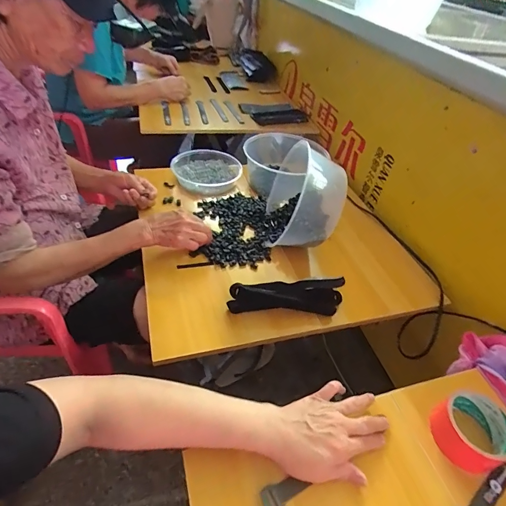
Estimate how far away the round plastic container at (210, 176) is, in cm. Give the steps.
Edges: (170, 168), (242, 172)
True span ≈ 20.2 cm
Apparent span = √((242 − 170)² + (172 − 168)²) = 72 px
Focal length ≈ 350 px
Depth = focal length × true span ÷ apparent span = 350 × 20.2 ÷ 72 = 98.2 cm
